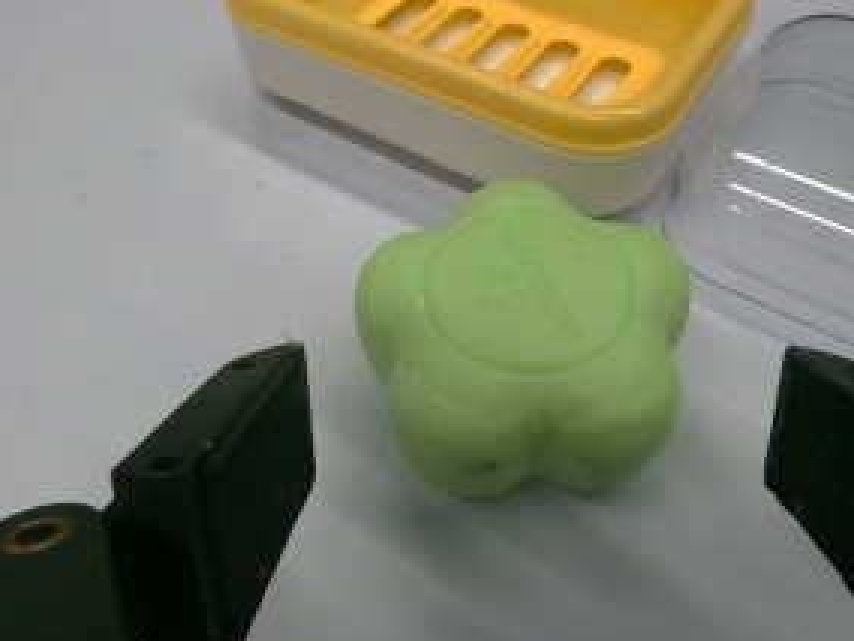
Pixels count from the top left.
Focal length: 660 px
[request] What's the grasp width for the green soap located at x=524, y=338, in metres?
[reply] 0.059 metres.
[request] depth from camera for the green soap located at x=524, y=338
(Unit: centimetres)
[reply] 11.1 centimetres.
